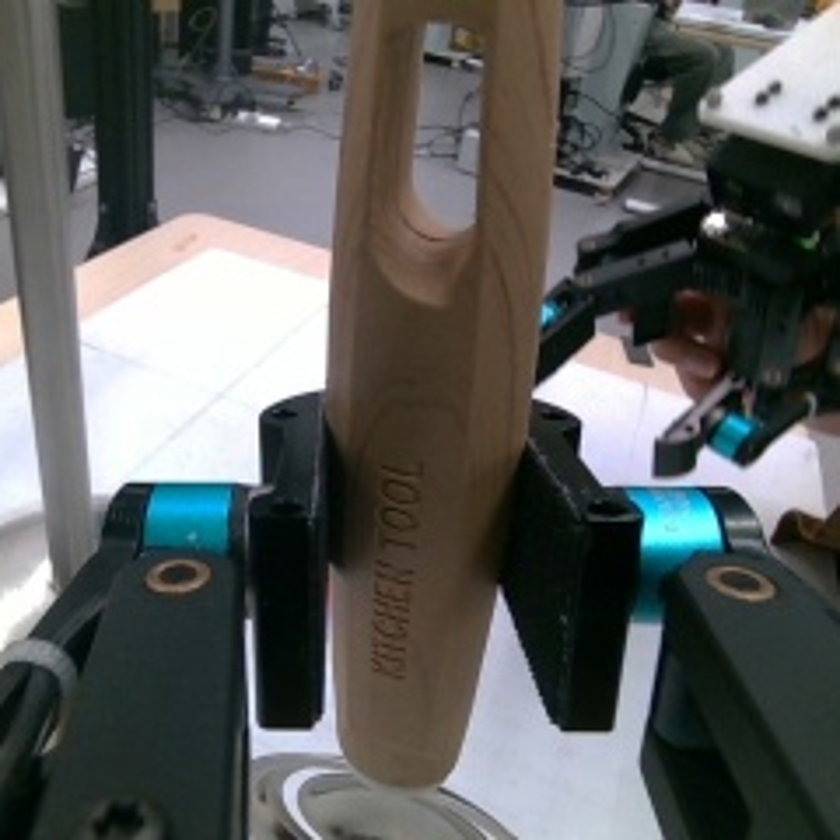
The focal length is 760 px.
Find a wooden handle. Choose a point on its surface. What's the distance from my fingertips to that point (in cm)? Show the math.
Where the fingertips would meet: pixel (404, 470), depth ≈ 11.4 cm
Wooden handle: pixel (435, 288), depth ≈ 8.3 cm
Ahead = object depth - fingertip depth = 8.3 - 11.4 = -3.1 cm
Right of the fingertips ≈ 0.1 cm
Down from the fingertips ≈ -2.2 cm
Distance = √(ahead² + right² + down²) = √((-3.1)² + 0.1² + (-2.2)²) = 3.8 cm
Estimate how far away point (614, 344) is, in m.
0.639
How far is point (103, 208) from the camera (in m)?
1.433
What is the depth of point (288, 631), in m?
0.083
